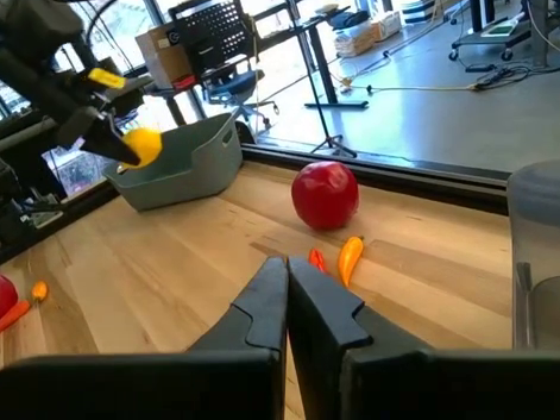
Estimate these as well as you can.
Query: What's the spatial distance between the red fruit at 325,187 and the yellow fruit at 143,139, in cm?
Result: Straight line: 30.4 centimetres.
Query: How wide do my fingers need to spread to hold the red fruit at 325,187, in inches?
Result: The red fruit at 325,187: about 2.4 inches.
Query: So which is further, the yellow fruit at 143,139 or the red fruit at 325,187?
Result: That would be the yellow fruit.
